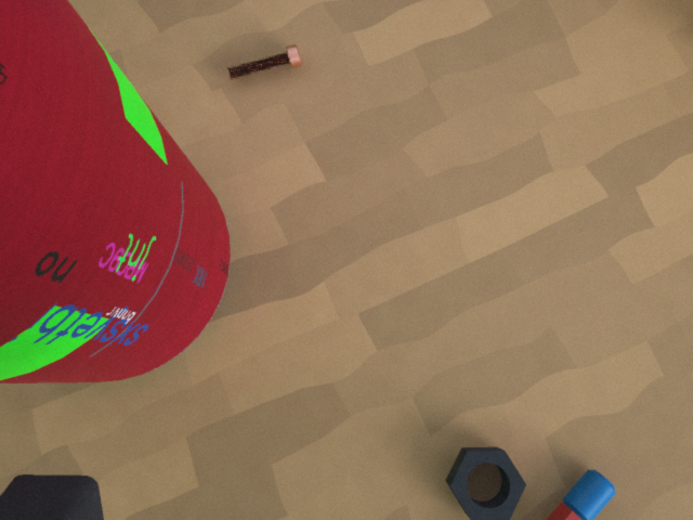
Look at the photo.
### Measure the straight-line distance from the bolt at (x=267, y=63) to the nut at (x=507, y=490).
13.2 cm

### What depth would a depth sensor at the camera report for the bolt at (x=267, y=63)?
17.3 cm

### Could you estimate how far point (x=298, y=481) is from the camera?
15.5 cm

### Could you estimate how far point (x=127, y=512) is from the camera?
15.4 cm

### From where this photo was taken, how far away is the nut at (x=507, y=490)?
14.7 cm

